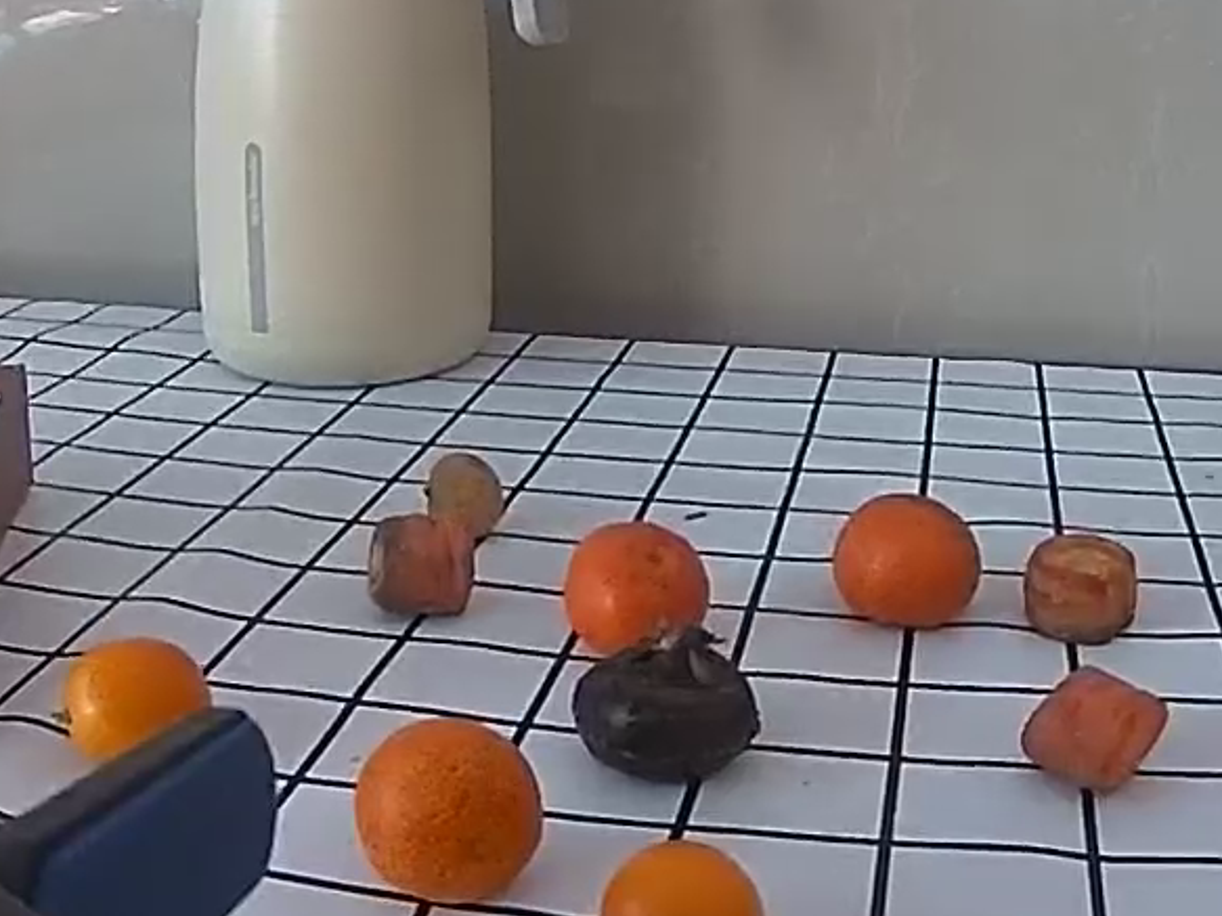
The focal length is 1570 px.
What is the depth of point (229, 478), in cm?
56.1
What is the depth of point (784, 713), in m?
0.414
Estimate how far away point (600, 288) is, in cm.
79.2
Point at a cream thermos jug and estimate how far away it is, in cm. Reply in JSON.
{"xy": [340, 45], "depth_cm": 63.3}
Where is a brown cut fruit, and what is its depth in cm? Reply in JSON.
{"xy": [1074, 583], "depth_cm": 45.7}
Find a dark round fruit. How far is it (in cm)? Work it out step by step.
Location: (667, 707)
Edge pixels: (586, 742), (748, 683)
Apparent size = √((748 − 586)² + (742 − 683)²) = 172 px
Physical size ≈ 4.2 cm
Distance from the camera = focal length × physical size ÷ apparent size = 1570 × 4.2 ÷ 172 = 38.3 cm
